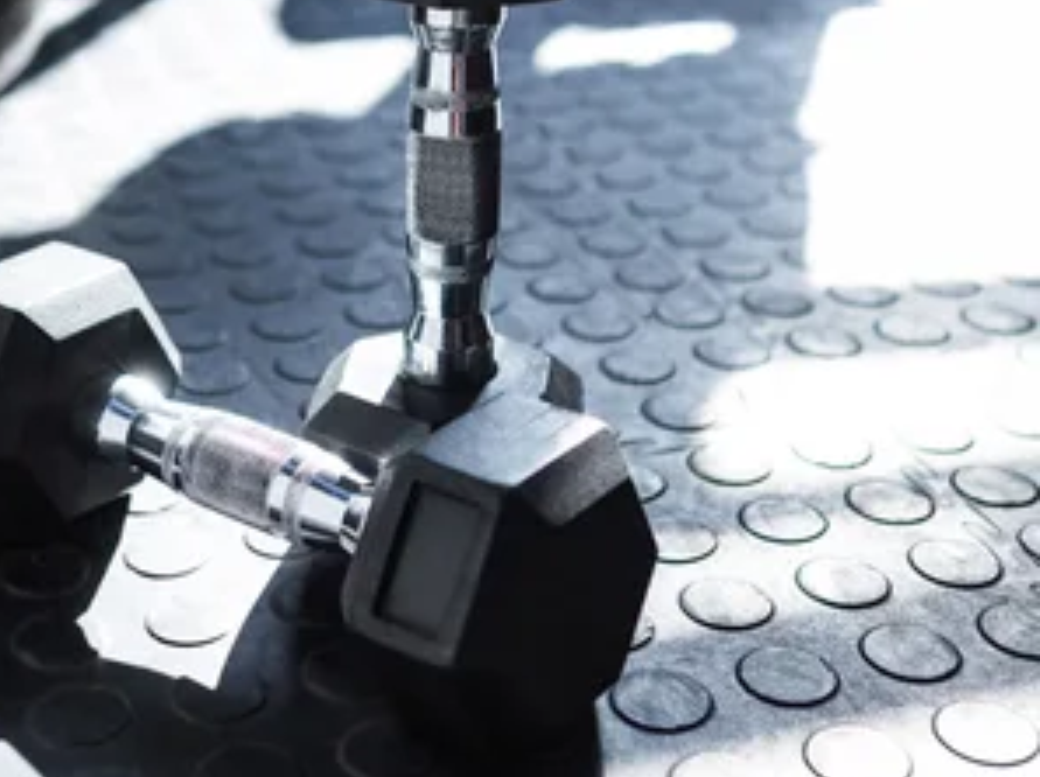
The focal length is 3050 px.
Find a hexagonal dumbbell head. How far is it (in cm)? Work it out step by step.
Location: (505, 561)
Edge pixels: (498, 729), (516, 365)
Span in pixels = sqrt((516 - 498)**2 + (729 - 365)**2) = 364 px
Physical span ~ 11.5 cm
Depth = focal length * physical span / span in pixels = 3050 * 11.5 / 364 = 96.4 cm
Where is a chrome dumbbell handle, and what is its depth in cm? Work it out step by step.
Location: (453, 197)
Edge pixels: (446, 386), (456, 12)
Span in pixels = sqrt((456 - 446)**2 + (386 - 12)**2) = 374 px
Physical span ~ 12.9 cm
Depth = focal length * physical span / span in pixels = 3050 * 12.9 / 374 = 105.2 cm
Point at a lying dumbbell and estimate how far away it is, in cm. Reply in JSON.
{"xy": [407, 533], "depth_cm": 96.3}
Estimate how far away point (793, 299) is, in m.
1.36
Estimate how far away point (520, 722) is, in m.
0.97
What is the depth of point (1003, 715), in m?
1.02
